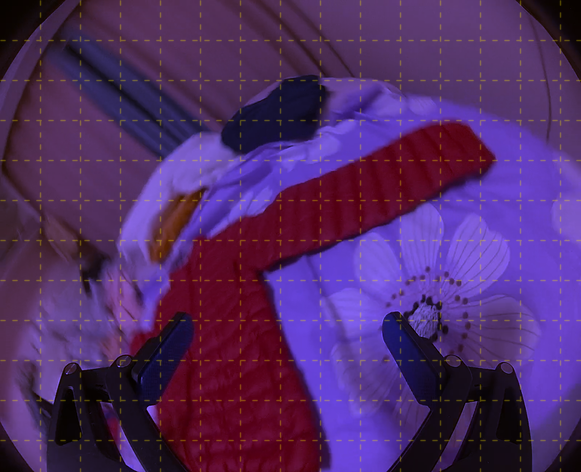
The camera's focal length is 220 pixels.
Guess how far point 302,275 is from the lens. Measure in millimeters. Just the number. 278
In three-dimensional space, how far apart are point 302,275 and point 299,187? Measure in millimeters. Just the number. 147
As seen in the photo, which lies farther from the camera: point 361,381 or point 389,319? point 361,381
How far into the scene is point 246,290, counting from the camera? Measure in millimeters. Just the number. 309
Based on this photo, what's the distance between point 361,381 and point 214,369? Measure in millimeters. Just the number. 202
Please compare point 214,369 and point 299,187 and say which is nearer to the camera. point 214,369
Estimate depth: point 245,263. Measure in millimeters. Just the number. 340
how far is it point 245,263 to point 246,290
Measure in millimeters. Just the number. 48
